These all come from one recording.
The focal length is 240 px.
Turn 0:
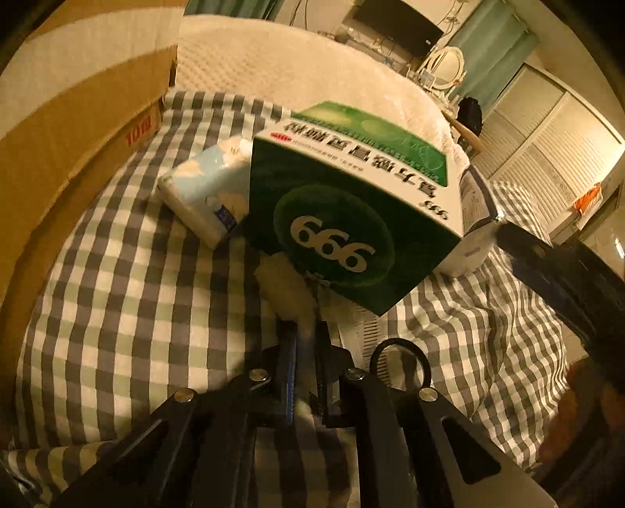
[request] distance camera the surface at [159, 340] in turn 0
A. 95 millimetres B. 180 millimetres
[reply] A
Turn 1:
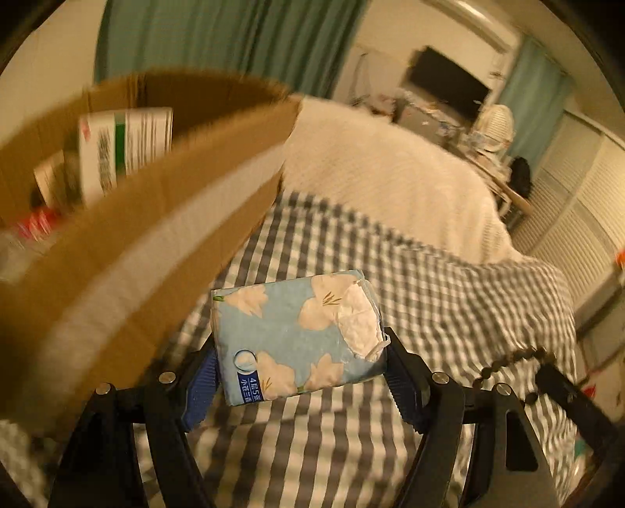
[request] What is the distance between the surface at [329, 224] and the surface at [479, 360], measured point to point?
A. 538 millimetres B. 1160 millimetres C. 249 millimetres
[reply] C
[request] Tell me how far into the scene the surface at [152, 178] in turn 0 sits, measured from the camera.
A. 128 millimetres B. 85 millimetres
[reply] A
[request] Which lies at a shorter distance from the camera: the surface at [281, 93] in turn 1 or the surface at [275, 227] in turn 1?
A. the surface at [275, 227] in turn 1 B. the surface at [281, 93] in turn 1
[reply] B
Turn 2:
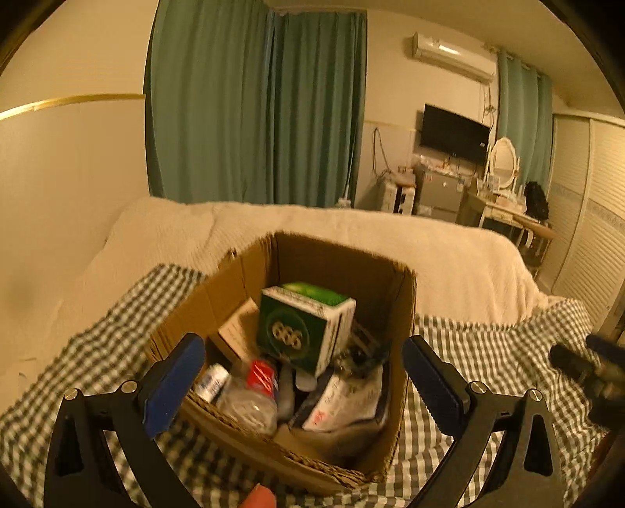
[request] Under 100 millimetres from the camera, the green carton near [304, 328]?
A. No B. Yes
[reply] A
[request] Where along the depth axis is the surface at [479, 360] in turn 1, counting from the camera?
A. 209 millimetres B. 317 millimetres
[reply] A
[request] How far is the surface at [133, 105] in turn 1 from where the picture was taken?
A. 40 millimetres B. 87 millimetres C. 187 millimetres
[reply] C
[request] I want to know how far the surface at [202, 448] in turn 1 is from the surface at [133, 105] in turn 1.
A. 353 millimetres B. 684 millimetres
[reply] A
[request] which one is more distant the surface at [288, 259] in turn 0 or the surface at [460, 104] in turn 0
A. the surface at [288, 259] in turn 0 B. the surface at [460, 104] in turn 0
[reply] B
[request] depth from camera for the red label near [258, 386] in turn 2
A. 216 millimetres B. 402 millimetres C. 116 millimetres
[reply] A
